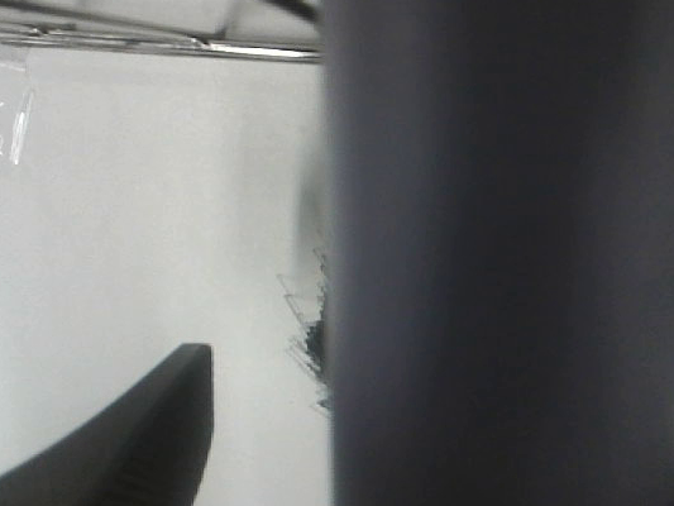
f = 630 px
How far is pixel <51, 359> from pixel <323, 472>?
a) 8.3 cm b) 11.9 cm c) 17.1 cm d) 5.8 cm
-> a
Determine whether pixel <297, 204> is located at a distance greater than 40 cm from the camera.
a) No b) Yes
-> a
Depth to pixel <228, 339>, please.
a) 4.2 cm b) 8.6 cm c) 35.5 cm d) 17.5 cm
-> d
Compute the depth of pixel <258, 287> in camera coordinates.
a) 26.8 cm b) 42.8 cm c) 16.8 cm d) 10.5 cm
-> c
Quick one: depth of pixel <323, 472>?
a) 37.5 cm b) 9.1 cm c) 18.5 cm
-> c
